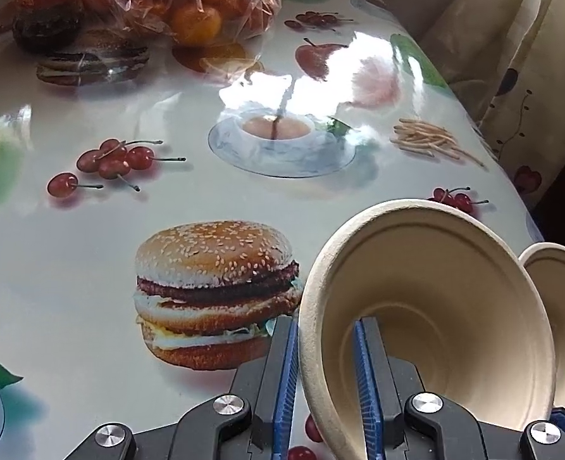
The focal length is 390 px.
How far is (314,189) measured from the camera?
0.848 ft

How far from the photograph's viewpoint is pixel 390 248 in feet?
0.55

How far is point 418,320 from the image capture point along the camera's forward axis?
18.6 cm

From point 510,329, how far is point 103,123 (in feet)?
0.89

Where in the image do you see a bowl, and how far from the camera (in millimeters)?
[452, 312], 182 millimeters

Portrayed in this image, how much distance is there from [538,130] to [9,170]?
0.58 m

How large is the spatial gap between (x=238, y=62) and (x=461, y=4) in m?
0.48

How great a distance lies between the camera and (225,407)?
0.266 ft

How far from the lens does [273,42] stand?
34.0cm

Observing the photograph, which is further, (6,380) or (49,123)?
(49,123)

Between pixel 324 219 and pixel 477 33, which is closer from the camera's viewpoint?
pixel 324 219

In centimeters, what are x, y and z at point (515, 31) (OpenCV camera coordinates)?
(34.2, -30.2, 45.0)

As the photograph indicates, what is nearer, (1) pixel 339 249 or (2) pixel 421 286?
(1) pixel 339 249

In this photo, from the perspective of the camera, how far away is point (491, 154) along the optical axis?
34.0 centimetres

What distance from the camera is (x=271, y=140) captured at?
27.1 cm

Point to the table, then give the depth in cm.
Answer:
(9, 261), 17.1 cm

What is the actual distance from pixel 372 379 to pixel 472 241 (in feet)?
0.36

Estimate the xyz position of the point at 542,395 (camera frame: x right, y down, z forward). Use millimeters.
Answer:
(119, 78, 140)

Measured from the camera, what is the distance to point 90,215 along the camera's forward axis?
0.658ft
